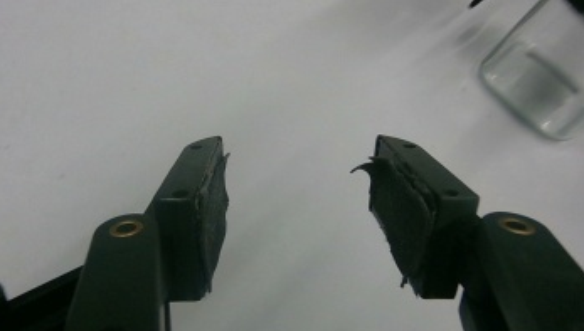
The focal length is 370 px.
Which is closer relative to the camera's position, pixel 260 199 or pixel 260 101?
pixel 260 199

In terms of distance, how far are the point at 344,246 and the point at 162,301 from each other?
0.13 meters

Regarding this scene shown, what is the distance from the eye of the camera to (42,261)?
148mm

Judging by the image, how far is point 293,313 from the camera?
160 mm

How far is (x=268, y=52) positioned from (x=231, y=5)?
44 mm

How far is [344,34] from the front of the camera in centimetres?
24.6

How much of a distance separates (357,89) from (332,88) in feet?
0.05

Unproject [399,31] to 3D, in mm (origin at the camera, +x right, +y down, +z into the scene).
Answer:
(75, -94, 259)

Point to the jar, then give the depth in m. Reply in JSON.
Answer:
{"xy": [557, 64], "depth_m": 0.224}

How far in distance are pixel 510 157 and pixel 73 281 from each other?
24.0 centimetres

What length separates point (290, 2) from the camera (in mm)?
249

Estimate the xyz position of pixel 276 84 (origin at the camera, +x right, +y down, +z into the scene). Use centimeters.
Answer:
(-0.9, -4.8, 21.5)

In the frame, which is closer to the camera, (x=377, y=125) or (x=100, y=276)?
(x=100, y=276)

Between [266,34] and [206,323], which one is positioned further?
[266,34]

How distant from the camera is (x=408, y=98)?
9.14 inches

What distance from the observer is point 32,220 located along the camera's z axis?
15.4cm

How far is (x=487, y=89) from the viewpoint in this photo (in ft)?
0.82

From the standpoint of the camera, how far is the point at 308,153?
20.0 cm
